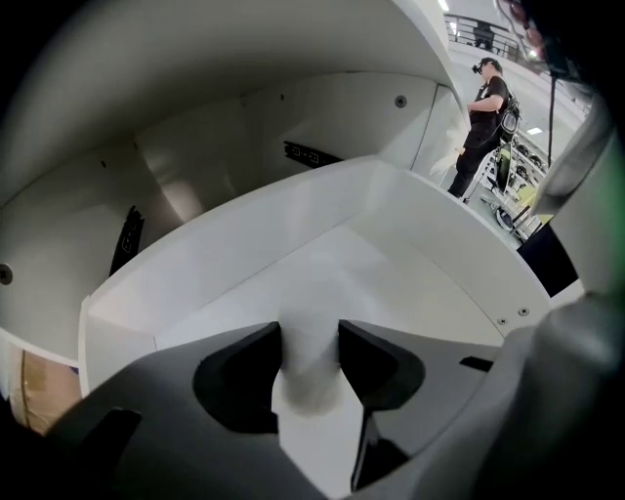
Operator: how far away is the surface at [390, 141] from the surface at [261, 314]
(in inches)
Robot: 9.1 in
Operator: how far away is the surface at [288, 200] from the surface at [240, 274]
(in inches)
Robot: 3.1 in
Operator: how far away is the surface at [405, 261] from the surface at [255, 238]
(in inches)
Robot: 6.3 in
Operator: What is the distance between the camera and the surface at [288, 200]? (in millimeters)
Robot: 114 mm
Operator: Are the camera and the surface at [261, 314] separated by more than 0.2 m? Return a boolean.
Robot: false
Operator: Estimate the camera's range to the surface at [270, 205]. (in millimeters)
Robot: 107 mm
